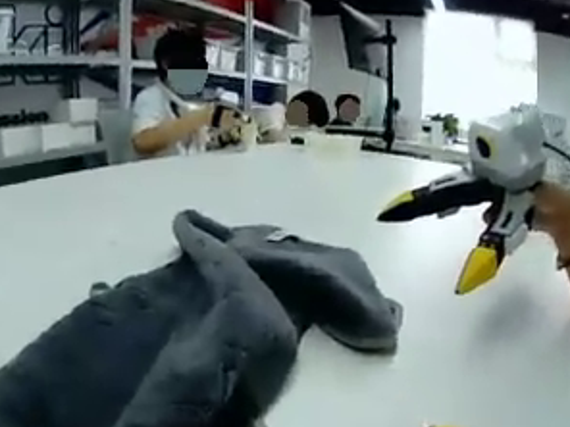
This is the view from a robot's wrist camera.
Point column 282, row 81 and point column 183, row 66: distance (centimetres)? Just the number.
278.7
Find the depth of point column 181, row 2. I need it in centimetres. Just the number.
280.9
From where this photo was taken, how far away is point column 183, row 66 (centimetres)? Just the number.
187.7
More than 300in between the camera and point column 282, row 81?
no
